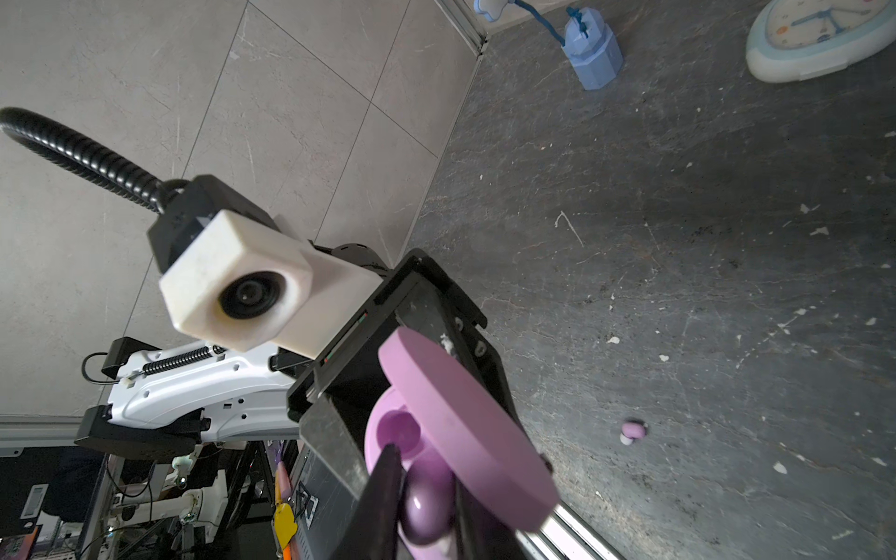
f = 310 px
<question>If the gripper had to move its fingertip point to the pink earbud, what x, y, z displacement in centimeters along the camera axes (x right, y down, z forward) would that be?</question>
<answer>(0.0, 0.6, -0.9)</answer>
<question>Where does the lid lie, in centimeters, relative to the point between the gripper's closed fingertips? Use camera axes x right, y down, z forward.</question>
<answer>(0.8, -1.8, -2.4)</answer>
